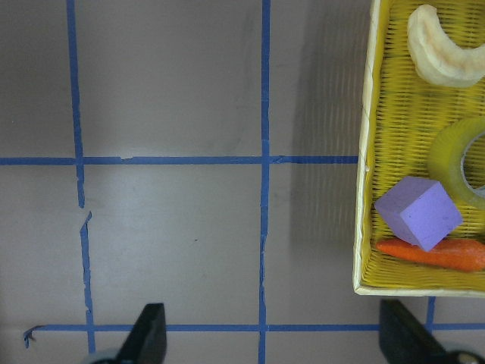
### camera view, up or down, to get the fingers pointed at the tape at (450, 147)
up

### Quick check: fingertips to the tape at (450, 147), along the approach axis, how far? [cm] Just the number.
26.5

### How far to the side of the end effector does the tape at (450, 147) lie? [cm] Just the number. Use signs: + is right.
+22.9

